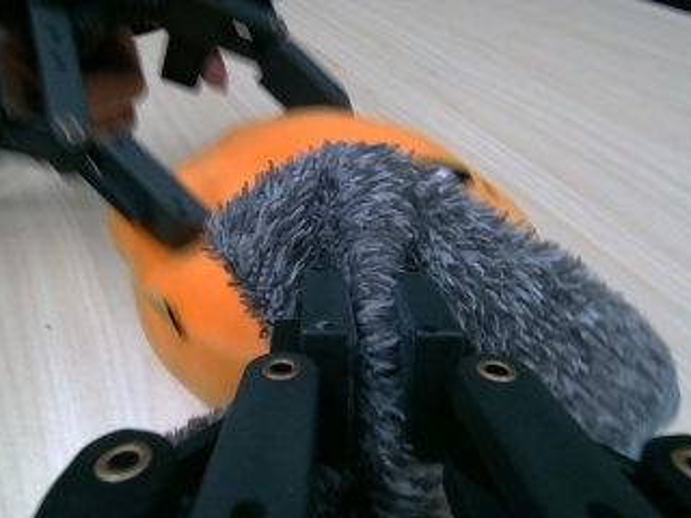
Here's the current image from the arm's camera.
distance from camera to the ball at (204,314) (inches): 4.4
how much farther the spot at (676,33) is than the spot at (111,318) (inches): 7.9
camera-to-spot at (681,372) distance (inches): 7.9
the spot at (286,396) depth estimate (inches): 2.5
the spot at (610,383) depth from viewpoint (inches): 3.9
